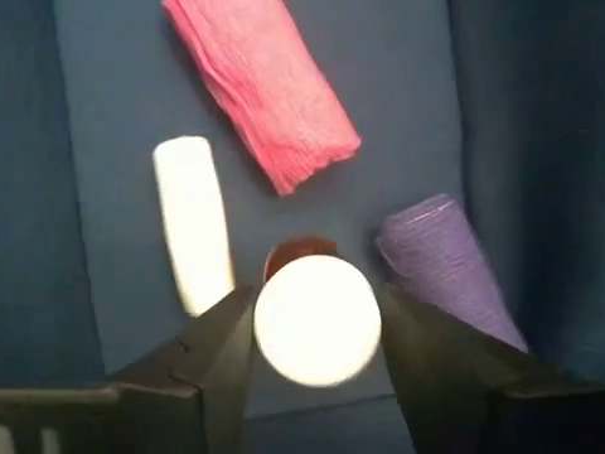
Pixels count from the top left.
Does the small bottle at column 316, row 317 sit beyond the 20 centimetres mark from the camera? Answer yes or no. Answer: No.
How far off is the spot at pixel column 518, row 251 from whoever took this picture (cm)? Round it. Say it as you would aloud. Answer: Twenty centimetres.
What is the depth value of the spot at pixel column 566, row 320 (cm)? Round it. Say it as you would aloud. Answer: Eighteen centimetres.
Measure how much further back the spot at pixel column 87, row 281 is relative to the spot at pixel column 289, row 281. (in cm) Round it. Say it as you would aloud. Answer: Ten centimetres.
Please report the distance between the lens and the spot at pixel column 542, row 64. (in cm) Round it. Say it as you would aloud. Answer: Eighteen centimetres.
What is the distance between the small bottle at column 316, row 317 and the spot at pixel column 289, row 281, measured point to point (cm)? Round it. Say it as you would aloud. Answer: One centimetre.
